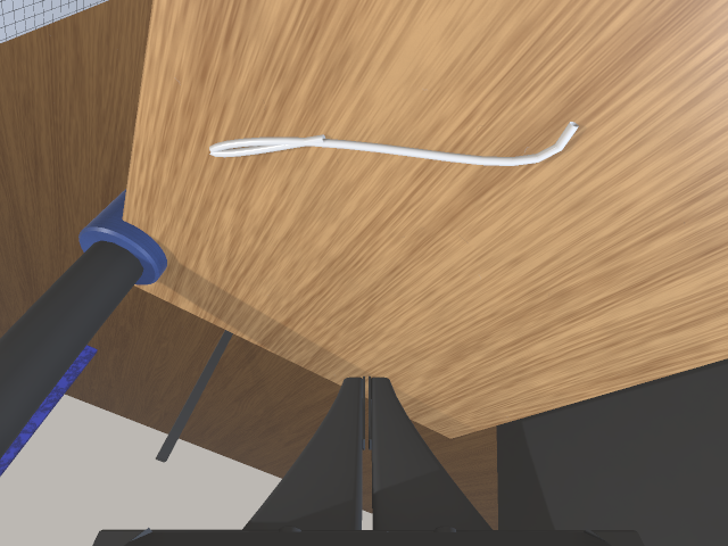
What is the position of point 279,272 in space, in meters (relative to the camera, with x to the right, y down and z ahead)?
(-0.092, -0.001, 0.423)

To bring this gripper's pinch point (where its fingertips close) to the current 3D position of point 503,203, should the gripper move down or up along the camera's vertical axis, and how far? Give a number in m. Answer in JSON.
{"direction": "up", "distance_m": 0.094}

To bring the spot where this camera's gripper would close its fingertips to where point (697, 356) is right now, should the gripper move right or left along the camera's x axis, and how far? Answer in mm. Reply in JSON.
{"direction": "right", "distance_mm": 326}

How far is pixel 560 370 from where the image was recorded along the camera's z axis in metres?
0.445

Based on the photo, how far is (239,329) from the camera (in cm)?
53.2

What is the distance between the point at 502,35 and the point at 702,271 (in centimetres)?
24.8

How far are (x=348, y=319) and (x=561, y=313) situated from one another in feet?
0.740

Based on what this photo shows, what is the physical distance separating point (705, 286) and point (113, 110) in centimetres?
152.2

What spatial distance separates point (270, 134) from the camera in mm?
301

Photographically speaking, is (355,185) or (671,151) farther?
(355,185)

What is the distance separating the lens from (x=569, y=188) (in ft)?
0.922

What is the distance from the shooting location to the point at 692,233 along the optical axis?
0.287 metres

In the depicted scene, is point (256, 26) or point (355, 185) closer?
point (256, 26)

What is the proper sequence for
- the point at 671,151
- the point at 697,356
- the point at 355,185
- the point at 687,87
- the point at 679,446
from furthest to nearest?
the point at 679,446, the point at 697,356, the point at 355,185, the point at 671,151, the point at 687,87

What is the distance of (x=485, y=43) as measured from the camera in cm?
22.7

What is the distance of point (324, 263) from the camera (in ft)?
1.300

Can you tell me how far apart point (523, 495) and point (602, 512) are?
12.9 centimetres

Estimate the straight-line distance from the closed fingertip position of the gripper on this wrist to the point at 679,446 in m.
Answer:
0.534

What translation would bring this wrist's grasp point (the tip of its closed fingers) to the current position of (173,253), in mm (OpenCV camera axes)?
(-215, -62, 296)

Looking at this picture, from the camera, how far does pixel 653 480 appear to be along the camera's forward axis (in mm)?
478

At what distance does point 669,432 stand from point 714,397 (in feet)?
0.221

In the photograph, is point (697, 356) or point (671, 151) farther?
point (697, 356)

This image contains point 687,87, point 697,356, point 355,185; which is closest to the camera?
point 687,87

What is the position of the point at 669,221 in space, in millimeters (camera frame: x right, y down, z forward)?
(223, -38, 283)

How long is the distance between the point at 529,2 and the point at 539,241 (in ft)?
0.567

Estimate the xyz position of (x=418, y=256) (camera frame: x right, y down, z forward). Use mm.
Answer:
(50, -15, 362)

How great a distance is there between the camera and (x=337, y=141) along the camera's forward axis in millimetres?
288
